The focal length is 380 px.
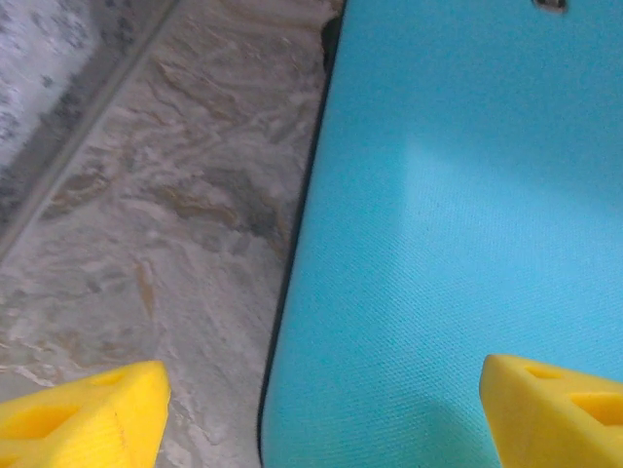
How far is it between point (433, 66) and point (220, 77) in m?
0.294

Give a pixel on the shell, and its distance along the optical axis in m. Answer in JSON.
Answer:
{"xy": [458, 234], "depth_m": 0.132}

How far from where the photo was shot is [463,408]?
0.112 meters

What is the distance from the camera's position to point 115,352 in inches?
11.57

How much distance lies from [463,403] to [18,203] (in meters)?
0.384

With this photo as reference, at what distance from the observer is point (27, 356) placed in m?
0.287

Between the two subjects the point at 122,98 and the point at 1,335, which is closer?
the point at 1,335

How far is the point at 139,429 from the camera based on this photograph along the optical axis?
0.260 ft

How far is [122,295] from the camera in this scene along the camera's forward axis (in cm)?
30.9

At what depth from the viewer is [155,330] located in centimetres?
30.2

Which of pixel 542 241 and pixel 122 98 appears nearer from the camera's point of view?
pixel 542 241

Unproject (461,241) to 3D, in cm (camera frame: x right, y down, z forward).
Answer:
(5.0, 0.2, 13.2)

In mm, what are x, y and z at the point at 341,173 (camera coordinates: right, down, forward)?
(10, -24, 146)

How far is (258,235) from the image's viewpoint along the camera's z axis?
33.7 cm

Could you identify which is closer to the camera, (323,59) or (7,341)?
(7,341)

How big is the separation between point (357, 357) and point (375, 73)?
0.115 m

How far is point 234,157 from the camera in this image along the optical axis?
0.362 m

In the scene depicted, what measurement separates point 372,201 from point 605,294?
0.086 m
